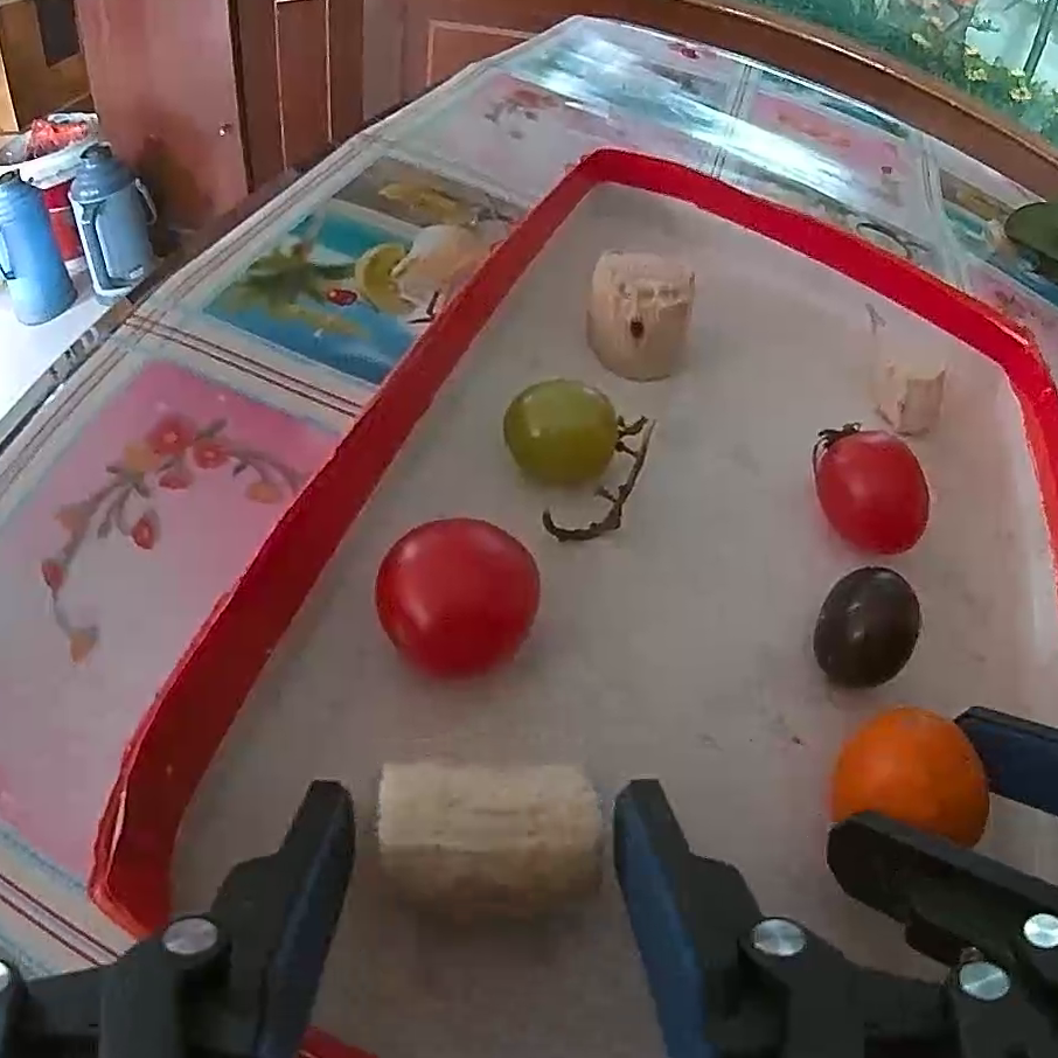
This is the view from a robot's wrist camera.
Suppose a camera move to centre the tray near <258, 582> is too large. Which side of centre will the tray near <258, 582> end up on, left or right? -> right
Dragging the tray near <258, 582> to the right in the image: toward the centre or away from the centre? -> toward the centre
